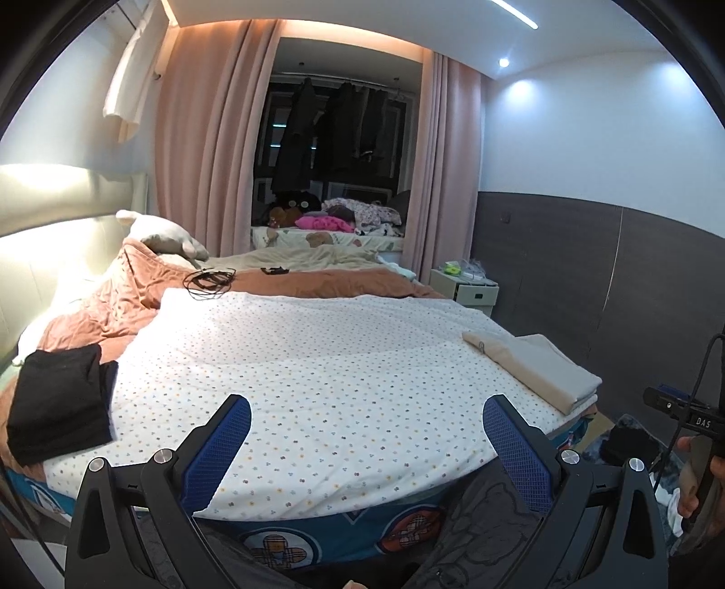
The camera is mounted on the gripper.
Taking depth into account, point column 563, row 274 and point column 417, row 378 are 1.44 meters apart.
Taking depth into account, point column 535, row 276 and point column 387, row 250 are 1.15 meters apart.
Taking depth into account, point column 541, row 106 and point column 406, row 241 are 1.61 meters apart.
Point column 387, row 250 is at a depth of 2.17 meters.
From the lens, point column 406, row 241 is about 2.09 meters away.
